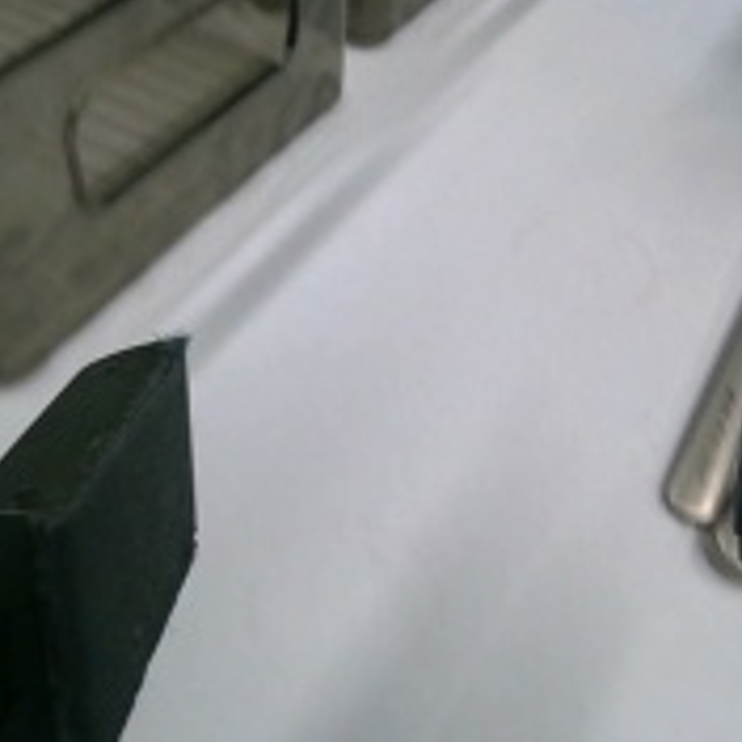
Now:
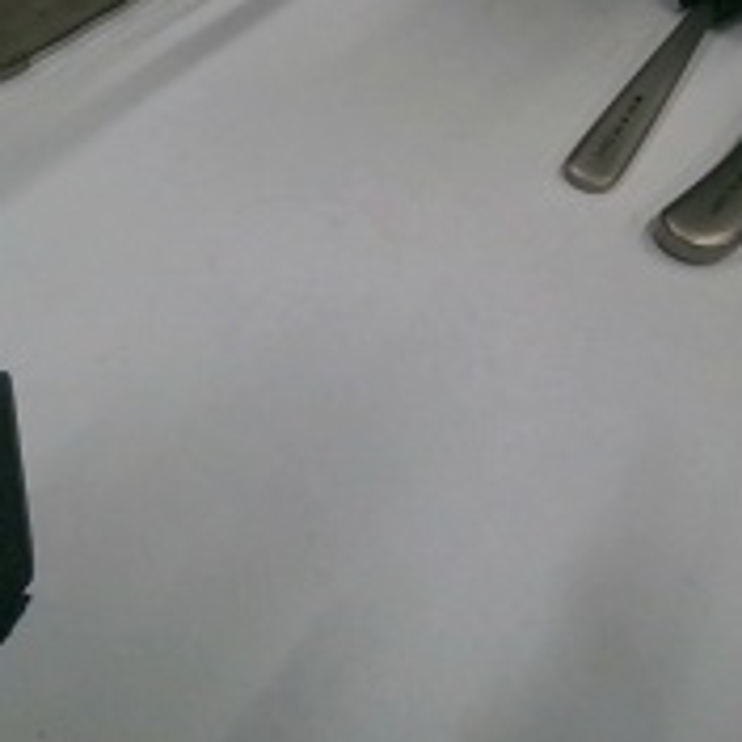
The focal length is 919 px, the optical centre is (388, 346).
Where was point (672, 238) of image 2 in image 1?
[725, 558]
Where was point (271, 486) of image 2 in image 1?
out of view
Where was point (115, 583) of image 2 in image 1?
out of view
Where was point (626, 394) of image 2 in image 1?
out of view
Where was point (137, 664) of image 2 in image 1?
out of view
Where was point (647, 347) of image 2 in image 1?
[704, 704]
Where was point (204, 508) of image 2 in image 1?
out of view
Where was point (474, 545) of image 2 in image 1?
out of view
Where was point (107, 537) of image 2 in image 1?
out of view
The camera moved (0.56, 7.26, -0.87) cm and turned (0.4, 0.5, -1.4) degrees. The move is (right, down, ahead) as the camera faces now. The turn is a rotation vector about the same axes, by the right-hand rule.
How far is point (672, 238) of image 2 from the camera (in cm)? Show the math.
In image 1: (725, 558)
Lens distortion: small
Corrected for the turn = (725, 558) rotated by (-0.4, -0.5, 1.4) degrees = (711, 572)
Shift in y = 572 - 238 = 334 px
Pixels from centre = 572 - 346 = 226 px
Depth = (focal length · move down - pixels from centre · move ahead) / shift = (919 · 7.26 - 226 · (-0.87)) / 334 = (6671.94 - (-196.62)) / 334 = 6868.56 / 334 = 20.6 cm
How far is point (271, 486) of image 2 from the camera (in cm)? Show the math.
In image 1: out of view, so can't triangulate
Depth by eye ≈ 15.8 cm
